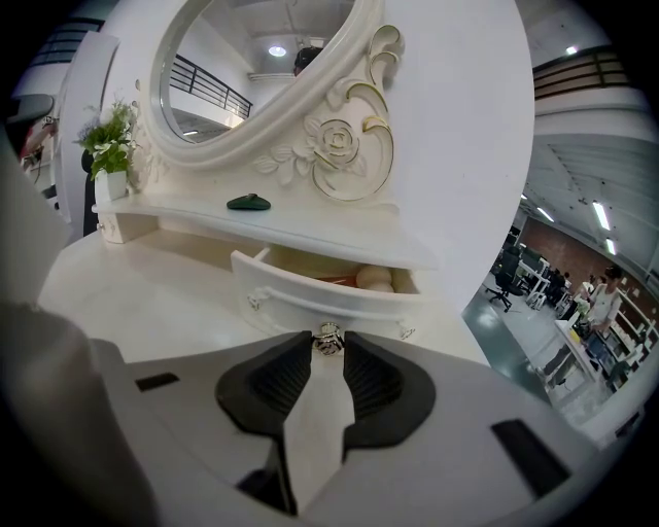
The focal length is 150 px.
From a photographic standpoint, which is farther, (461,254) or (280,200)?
(461,254)

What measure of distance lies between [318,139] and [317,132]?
1.2cm

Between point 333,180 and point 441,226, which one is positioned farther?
point 441,226

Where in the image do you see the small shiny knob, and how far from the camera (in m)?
[327, 338], 0.104 m

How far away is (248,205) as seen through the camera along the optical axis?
0.170 m

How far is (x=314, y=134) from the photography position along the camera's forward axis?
0.608 feet

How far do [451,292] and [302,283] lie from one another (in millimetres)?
395

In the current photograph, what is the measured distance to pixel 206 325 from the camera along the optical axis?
0.136 m

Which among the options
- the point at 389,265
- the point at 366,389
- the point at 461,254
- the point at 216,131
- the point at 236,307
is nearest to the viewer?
the point at 366,389

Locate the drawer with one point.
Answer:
[319,300]

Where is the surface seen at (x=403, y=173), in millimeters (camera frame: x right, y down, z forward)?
(112, -131, 208)

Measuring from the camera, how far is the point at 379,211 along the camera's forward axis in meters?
0.236

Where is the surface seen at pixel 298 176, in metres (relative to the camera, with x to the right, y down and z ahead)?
(-0.049, -0.127, 0.220)

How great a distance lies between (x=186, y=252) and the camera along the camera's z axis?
21.6 centimetres

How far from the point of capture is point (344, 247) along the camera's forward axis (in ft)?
0.407

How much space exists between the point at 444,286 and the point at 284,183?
15.67 inches

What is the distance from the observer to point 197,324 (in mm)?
133

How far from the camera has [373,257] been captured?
12.3 cm

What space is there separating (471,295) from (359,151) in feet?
1.486
